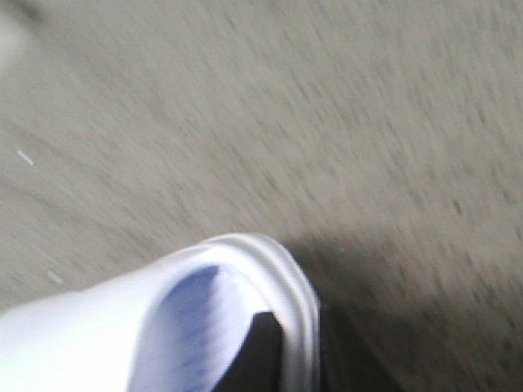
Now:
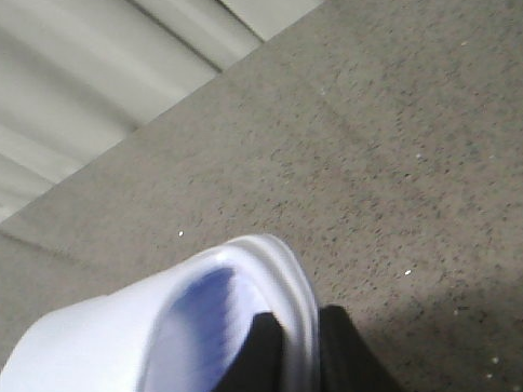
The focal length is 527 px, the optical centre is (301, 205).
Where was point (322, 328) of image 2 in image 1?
on the gripper
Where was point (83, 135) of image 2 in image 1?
out of view
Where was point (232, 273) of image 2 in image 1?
moved
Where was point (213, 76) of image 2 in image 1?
out of view
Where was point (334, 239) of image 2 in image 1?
hidden
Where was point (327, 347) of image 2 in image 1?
on the gripper
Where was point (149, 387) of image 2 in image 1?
moved
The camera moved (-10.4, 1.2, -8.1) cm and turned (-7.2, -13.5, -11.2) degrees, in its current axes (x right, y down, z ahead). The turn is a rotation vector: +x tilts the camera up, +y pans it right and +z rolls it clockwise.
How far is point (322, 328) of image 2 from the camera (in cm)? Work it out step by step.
Same point in image 1: it moves with the camera, so can't triangulate
Depth ≈ 10.2 cm
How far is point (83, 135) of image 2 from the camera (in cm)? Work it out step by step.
Same point in image 1: out of view, so can't triangulate
Depth ≈ 75.0 cm
